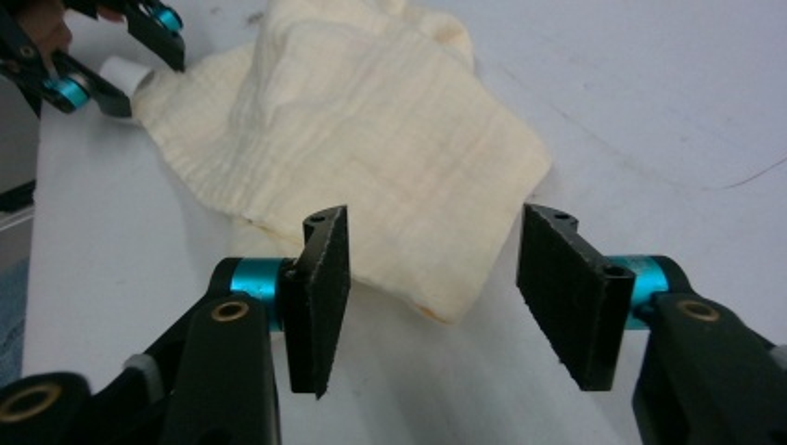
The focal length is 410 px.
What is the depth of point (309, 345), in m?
0.073
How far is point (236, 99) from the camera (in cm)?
24.1
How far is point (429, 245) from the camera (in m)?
0.157
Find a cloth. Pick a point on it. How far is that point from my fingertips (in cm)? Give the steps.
Where the fingertips would meet: at (424, 245), depth ≈ 11.2 cm
Cloth: at (340, 115), depth ≈ 19.0 cm
Forward = object depth − fingertip depth = 19.0 − 11.2 = 7.8 cm
Right of the fingertips ≈ -3.3 cm
Down from the fingertips ≈ -5.7 cm
Distance = √(forward² + right² + down²) = √(7.8² + (-3.3)² + (-5.7)²) = 10.2 cm
